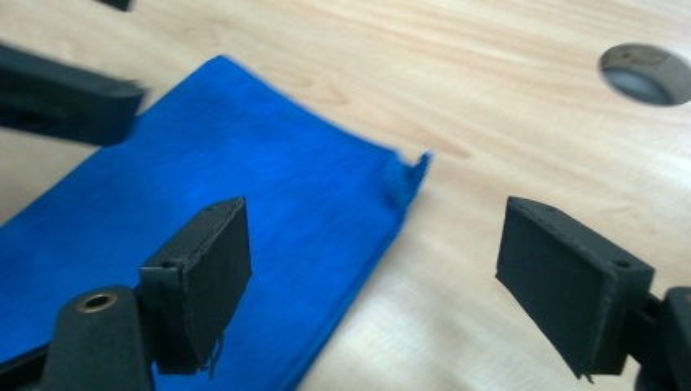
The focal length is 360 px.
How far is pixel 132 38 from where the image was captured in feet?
0.775

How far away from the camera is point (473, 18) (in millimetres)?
228

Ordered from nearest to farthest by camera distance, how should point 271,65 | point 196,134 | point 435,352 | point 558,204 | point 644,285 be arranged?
point 644,285, point 435,352, point 558,204, point 196,134, point 271,65

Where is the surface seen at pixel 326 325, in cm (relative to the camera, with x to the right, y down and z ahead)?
(-0.7, 5.1, 13.8)

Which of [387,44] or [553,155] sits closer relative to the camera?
[553,155]

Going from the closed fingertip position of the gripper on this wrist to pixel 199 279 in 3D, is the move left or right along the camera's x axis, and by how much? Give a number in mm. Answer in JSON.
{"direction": "left", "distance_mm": 37}

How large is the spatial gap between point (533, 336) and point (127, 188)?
0.194 metres

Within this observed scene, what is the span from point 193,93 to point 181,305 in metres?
0.158

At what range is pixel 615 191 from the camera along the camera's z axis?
16.3cm

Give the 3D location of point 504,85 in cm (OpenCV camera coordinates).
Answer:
(9.0, -6.2, 19.8)

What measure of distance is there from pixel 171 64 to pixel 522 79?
0.211m

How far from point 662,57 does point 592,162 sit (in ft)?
0.311

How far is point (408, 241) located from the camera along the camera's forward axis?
0.515 ft

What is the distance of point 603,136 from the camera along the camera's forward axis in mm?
179

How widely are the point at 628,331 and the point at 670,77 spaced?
0.672 ft

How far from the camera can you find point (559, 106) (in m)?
0.189

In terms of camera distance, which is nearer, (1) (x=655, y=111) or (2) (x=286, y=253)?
(2) (x=286, y=253)

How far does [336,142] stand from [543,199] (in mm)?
101

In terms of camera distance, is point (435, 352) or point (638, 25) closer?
point (435, 352)

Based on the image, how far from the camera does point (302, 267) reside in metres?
0.147

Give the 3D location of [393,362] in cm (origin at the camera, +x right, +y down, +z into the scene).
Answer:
(1.9, 6.4, 13.4)

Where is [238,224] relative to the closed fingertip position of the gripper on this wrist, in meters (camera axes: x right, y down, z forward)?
(-0.035, 0.001, -0.024)

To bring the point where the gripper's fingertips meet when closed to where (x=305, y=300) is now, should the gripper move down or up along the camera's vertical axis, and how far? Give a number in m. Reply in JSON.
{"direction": "down", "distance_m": 0.036}

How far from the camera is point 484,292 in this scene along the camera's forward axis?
0.145 metres

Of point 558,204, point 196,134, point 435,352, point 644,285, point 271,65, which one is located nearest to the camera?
point 644,285

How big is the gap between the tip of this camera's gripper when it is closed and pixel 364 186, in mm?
49

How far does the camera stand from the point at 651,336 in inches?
2.43
